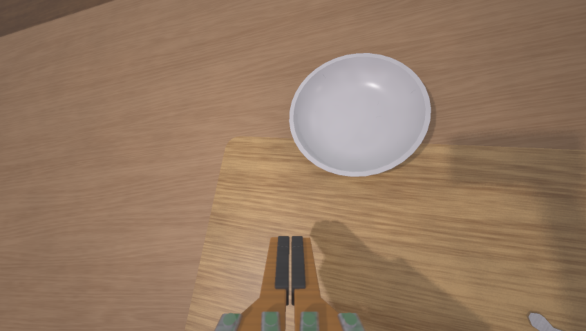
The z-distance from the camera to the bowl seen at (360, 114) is 18.1 cm.
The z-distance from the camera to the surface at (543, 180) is 14.5 cm.
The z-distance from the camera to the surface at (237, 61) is 23.0 cm.
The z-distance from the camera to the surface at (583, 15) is 16.7 cm.
